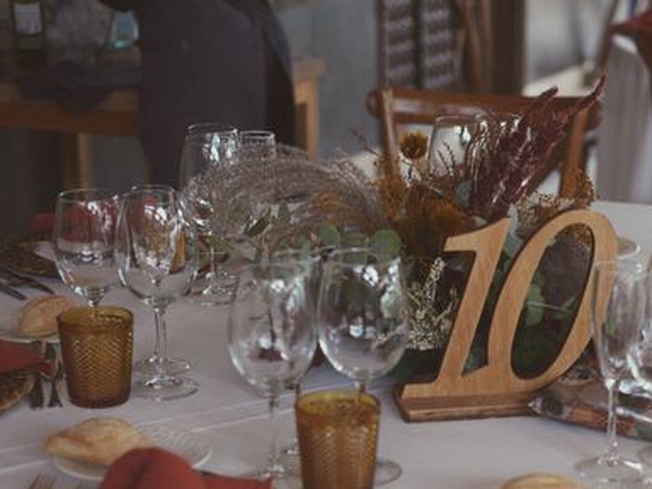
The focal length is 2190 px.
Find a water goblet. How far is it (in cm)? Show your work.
Pixel: (363, 322)
Endpoints: (354, 247), (383, 483)
Span in the image = sqrt((383 - 354)^2 + (483 - 247)^2) = 238 px
Actual span: about 22.3 cm
Depth = focal length * actual span / span in the image = 2190 * 22.3 / 238 = 205.2 cm
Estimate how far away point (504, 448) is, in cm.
219.3
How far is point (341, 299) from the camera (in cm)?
204.7
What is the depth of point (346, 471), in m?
2.00
